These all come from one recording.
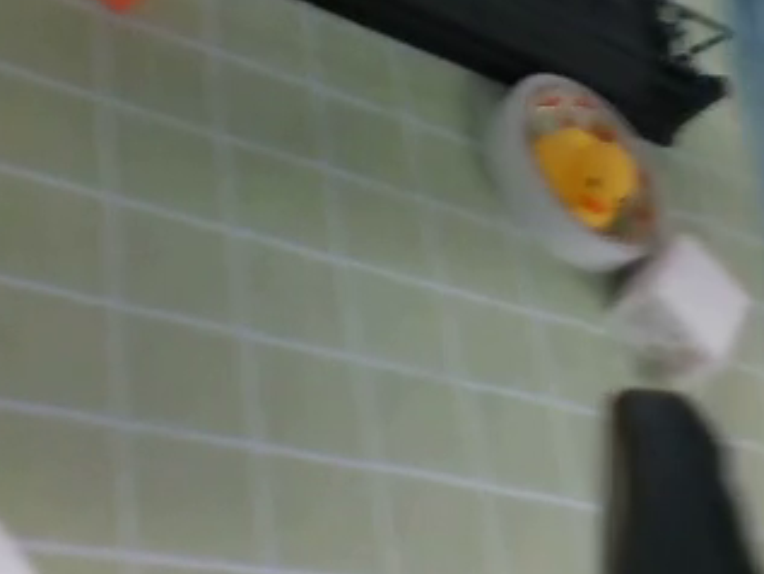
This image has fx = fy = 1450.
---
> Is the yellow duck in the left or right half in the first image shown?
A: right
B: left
A
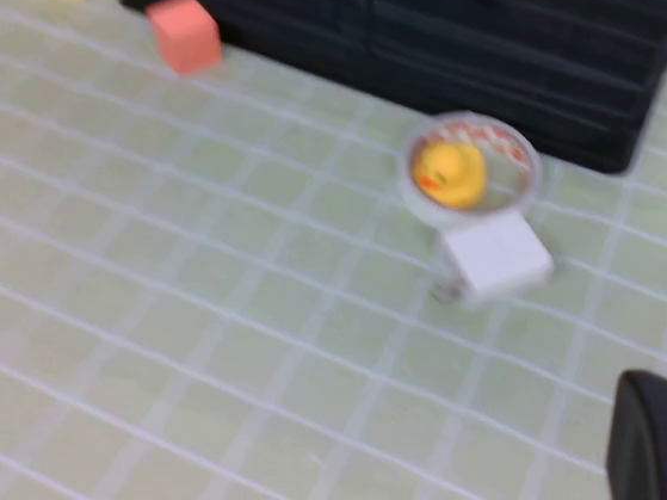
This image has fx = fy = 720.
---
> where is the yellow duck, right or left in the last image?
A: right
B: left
A
